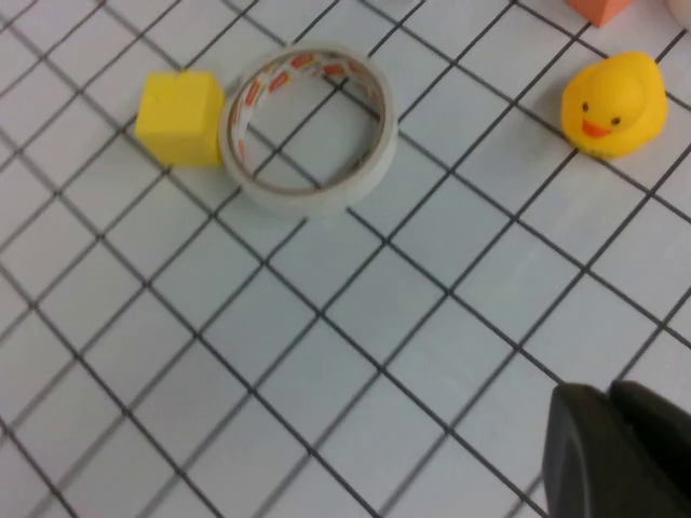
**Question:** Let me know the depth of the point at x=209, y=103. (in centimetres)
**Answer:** approximately 33.5cm

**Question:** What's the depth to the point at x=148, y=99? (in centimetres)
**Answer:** approximately 33.7cm

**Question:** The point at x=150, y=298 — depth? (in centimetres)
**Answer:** approximately 33.5cm

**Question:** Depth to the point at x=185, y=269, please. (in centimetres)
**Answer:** approximately 33.8cm

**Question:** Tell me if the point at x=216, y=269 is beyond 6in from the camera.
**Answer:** yep

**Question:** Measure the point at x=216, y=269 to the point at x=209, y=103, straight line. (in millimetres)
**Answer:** approximately 85mm

